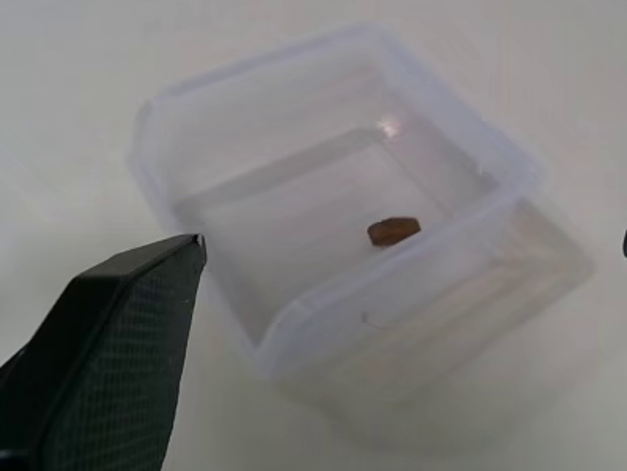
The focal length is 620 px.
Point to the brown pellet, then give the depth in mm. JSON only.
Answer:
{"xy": [393, 229], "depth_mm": 224}

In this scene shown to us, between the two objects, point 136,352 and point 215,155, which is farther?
point 215,155

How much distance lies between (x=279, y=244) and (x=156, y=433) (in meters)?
0.150

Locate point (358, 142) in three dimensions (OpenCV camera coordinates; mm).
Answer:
(19, -40, 265)

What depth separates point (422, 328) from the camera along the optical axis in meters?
0.210

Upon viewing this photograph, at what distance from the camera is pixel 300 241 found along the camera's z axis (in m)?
0.233

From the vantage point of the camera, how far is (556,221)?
0.779 ft

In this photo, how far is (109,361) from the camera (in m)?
0.070

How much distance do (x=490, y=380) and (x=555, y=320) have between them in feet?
0.114

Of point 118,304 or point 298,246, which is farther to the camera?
point 298,246

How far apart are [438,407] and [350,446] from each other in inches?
1.20

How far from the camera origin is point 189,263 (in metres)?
0.100

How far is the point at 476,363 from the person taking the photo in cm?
20.2

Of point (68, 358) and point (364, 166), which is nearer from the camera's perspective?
point (68, 358)

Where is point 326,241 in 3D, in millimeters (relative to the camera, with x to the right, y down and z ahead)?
(5, 2, 233)

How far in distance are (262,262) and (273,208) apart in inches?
1.02

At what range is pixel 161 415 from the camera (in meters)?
0.085

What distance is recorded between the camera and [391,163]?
0.257 meters
